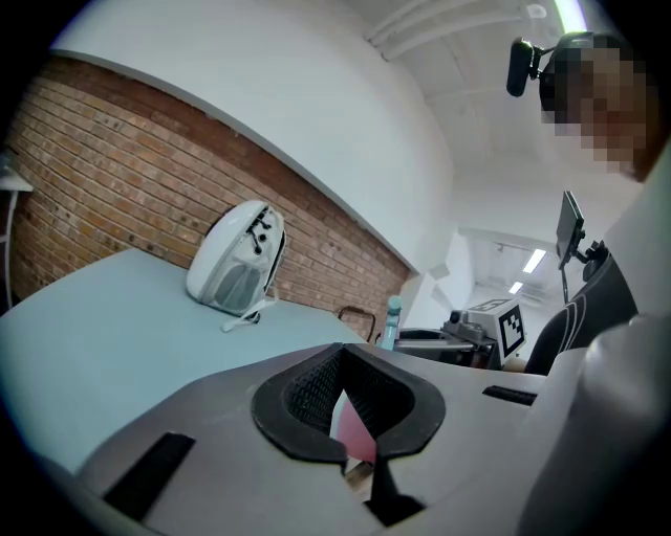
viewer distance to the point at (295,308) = 88 cm.
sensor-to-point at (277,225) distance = 53 cm.
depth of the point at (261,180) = 69 cm.
